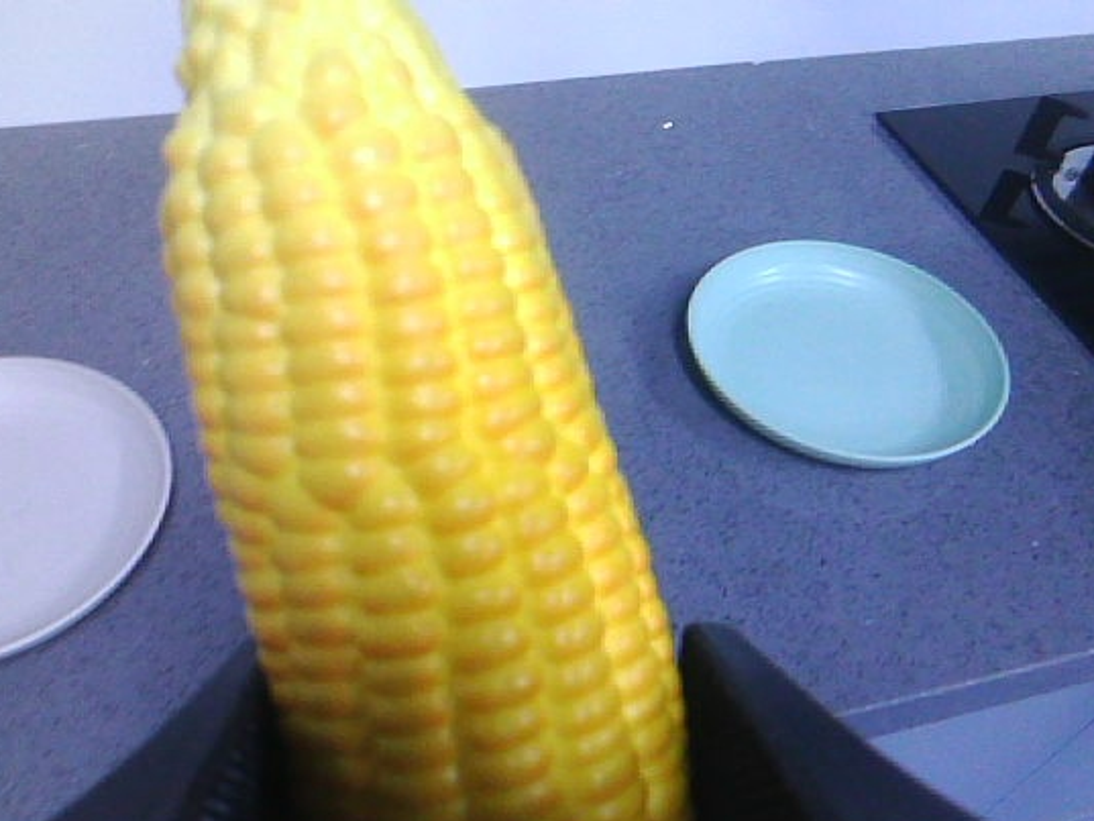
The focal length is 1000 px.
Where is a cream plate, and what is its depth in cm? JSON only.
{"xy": [15, 473], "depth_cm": 54.2}
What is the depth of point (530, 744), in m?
0.095
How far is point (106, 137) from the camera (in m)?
0.763
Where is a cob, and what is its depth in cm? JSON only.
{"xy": [459, 626], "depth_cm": 9.3}
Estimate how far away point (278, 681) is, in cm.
10.0
